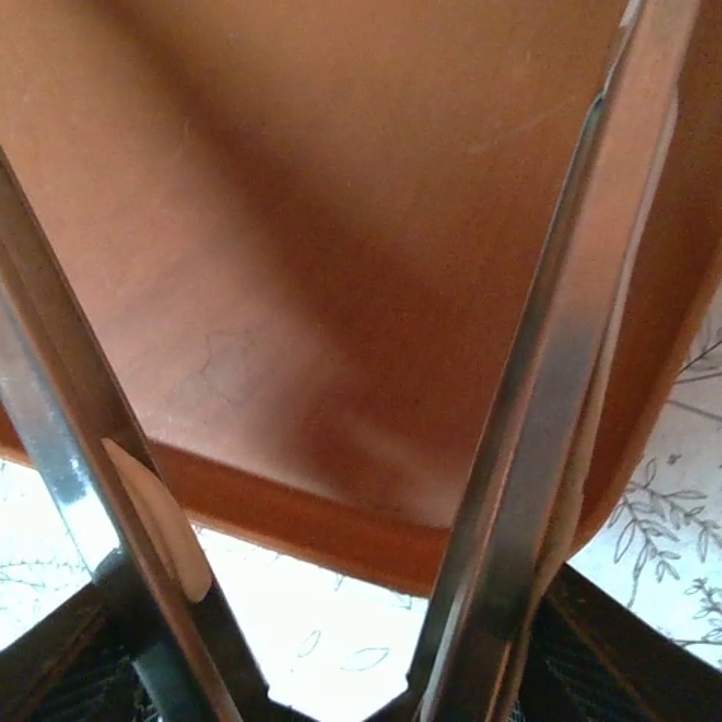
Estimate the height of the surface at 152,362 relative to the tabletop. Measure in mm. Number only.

0

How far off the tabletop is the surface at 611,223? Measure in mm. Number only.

50

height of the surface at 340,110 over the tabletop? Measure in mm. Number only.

0

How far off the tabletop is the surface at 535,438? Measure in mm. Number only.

55

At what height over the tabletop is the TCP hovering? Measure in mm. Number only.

33

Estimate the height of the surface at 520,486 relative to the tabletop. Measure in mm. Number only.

56

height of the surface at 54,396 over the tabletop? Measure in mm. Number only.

59

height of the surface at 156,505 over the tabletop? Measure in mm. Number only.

53

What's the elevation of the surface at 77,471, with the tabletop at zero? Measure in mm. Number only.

59

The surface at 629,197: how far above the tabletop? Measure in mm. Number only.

50

